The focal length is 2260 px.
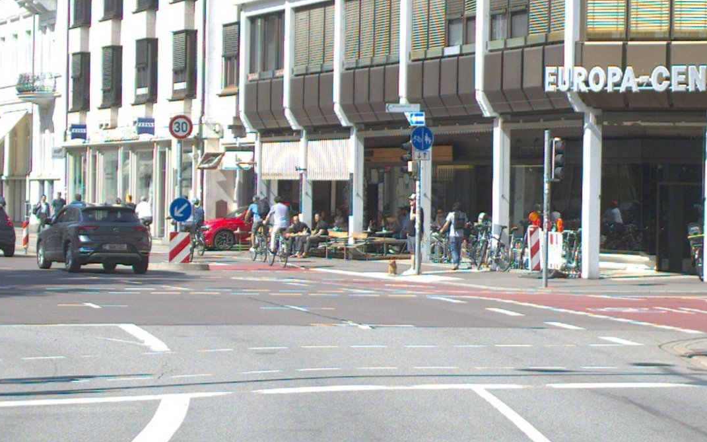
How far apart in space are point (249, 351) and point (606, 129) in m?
25.5

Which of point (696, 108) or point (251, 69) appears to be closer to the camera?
point (696, 108)

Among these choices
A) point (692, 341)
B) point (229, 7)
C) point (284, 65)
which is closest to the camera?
point (692, 341)

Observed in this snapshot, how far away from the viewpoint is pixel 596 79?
50117 mm

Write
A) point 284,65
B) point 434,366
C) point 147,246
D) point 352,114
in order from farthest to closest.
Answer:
point 284,65 > point 352,114 > point 147,246 > point 434,366

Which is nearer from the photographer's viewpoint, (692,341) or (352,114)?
(692,341)

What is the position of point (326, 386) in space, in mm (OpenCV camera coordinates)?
(-253, 1540, 21207)

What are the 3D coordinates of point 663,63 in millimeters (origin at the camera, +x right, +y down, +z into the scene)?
(6789, -3418, 49447)

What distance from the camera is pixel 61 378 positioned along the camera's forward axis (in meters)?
22.5

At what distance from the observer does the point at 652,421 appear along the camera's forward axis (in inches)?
727

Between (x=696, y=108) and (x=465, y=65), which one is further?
(x=465, y=65)

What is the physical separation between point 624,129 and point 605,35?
2.15m

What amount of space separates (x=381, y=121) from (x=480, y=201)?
11.8 feet

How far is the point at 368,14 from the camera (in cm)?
6322

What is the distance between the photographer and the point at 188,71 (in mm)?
78861

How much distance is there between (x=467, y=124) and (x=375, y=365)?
33.9 meters

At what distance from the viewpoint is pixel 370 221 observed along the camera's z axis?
70.1m

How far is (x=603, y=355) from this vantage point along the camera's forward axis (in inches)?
1074

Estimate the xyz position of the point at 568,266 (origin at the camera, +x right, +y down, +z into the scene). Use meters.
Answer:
(4.86, 1.02, 51.10)

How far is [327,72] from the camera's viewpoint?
65963mm

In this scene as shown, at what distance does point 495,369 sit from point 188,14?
56.0 metres

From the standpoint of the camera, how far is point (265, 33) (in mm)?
70664

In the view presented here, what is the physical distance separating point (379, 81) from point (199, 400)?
42514 mm
